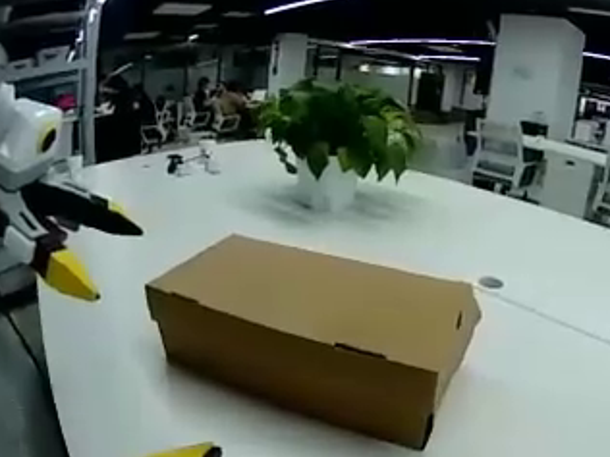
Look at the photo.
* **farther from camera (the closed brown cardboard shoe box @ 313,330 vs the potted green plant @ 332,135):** The potted green plant.
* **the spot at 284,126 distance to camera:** 85.0 cm.
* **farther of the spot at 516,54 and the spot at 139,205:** The spot at 516,54.
